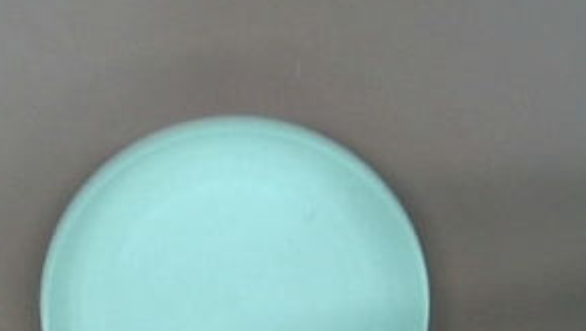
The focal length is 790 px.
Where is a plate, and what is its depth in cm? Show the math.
Location: (236, 277)
Endpoints: (41, 305), (428, 305)
Size in the image = 428 − 41 = 387 px
Real size ≈ 23.2 cm
Distance = focal length × real size ÷ size in the image = 790 × 23.2 ÷ 387 = 47.4 cm
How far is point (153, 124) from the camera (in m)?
0.469
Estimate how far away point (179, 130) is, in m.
0.461
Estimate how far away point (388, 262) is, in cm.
47.0
